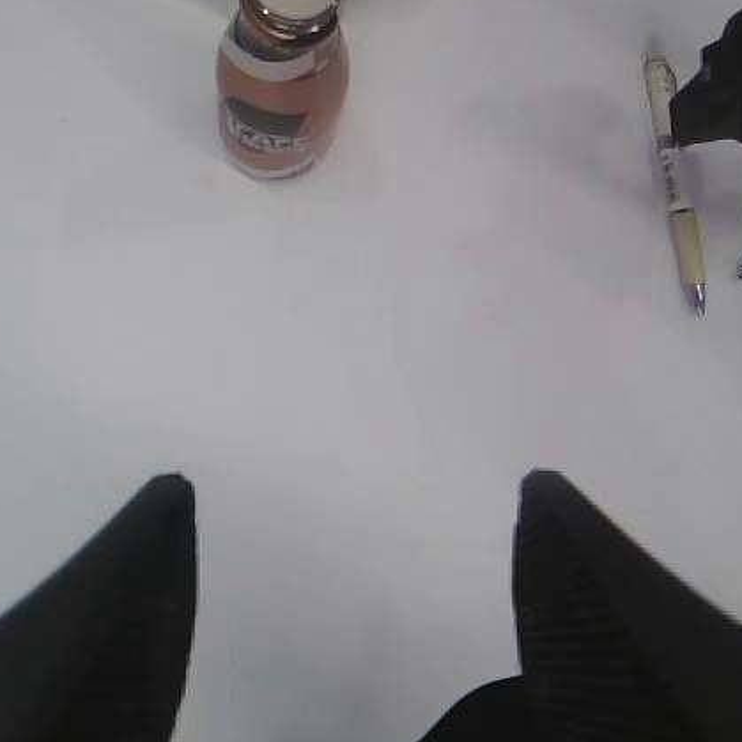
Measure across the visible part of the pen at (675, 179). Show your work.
Actual size ≈ 13.9 cm
Endpoints: (656, 58), (696, 313)
Apparent size = √((696 - 656)² + (313 - 58)²) = 258 px
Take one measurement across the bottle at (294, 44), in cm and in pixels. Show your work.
Actual size ≈ 4.8 cm
Endpoints: (222, 44), (344, 44)
Apparent size = 344 - 222 = 122 px
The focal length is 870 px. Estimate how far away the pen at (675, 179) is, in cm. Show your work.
Depth = focal length × actual size / apparent size = 870 × 13.9 / 258 = 46.9 cm
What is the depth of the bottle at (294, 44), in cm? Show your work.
Depth = focal length × actual size / apparent size = 870 × 4.8 / 122 = 34.2 cm
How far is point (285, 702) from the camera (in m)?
0.406
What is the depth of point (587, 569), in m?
0.091
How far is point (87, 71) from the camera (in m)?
0.438
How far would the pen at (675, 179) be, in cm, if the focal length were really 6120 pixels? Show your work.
Depth = focal length × actual size / apparent size = 6120 × 13.9 / 258 = 329.7 cm
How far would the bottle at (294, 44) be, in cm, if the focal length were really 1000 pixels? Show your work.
Depth = focal length × actual size / apparent size = 1000 × 4.8 / 122 = 39.3 cm
